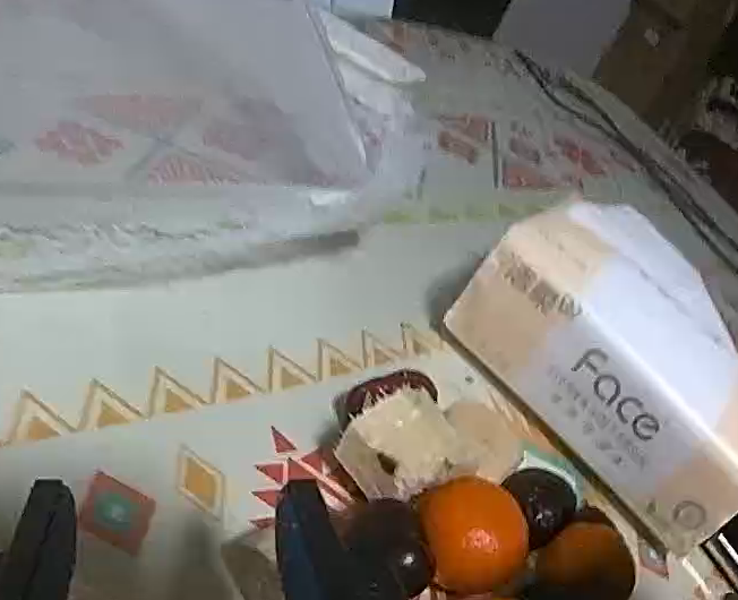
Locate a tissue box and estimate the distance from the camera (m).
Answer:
(621, 379), 0.236 m

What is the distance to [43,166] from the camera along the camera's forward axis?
19.7 centimetres

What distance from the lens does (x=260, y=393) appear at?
0.216 m

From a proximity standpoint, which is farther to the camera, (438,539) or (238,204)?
(238,204)

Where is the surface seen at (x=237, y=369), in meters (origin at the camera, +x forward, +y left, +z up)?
(0.218, 0.042, -0.022)

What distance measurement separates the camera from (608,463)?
249 millimetres

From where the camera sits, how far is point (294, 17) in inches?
9.10

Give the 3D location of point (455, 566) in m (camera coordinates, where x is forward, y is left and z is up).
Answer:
(0.178, -0.026, -0.070)

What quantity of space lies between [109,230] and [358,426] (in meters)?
0.101

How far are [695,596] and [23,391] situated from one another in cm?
26.2

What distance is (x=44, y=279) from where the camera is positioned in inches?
7.90

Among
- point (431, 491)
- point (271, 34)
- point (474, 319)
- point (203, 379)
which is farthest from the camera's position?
point (474, 319)

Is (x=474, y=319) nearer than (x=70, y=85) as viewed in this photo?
No

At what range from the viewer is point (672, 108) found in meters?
2.545

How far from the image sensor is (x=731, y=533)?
263mm

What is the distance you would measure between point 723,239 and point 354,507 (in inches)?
21.18

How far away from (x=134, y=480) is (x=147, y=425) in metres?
0.019

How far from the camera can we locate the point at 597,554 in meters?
0.189

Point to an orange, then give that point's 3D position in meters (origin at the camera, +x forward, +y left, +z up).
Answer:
(474, 532), at (0.180, -0.031, -0.061)
